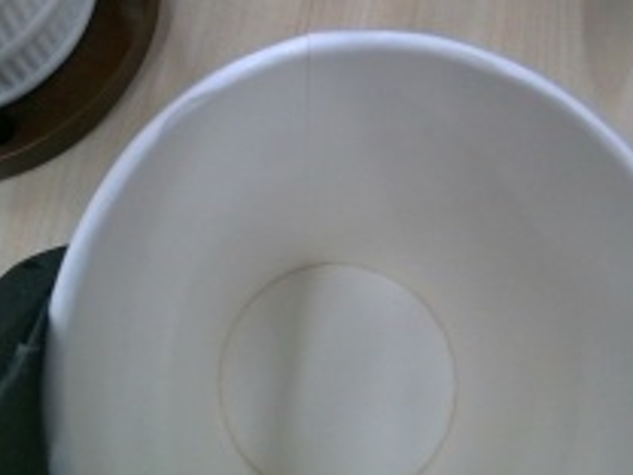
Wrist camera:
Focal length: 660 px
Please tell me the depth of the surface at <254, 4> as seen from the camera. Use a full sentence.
The camera sees the surface at <254, 4> at a depth of 18.5cm.
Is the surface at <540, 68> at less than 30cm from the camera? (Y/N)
Y
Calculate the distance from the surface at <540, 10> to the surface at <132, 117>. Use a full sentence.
A string stretched from the surface at <540, 10> to the surface at <132, 117> would measure 11.8cm.
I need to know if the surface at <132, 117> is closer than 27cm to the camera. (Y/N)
Y
